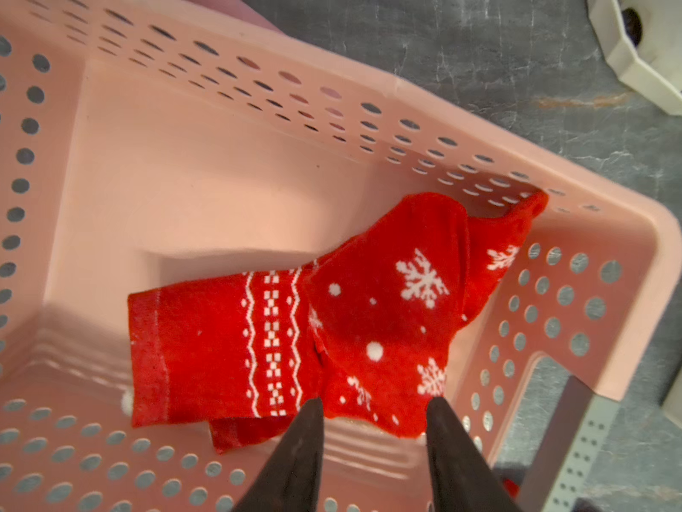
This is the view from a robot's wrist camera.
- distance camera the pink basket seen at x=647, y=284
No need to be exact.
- Maybe 90 mm.
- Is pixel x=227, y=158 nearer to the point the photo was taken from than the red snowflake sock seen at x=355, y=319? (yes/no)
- no
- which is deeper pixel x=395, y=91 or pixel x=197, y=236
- Pixel x=197, y=236 is the farther one.
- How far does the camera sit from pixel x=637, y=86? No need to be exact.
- Looks like 147 mm.
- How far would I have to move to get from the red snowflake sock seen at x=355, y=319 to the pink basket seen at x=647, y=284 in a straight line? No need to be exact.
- Roughly 108 mm in a straight line.
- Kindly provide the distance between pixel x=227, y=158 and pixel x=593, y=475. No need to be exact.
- I get 319 mm.
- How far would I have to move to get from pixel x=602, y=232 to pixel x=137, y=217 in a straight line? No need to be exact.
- 241 mm or so.
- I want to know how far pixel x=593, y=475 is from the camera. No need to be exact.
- I'd say 191 mm.
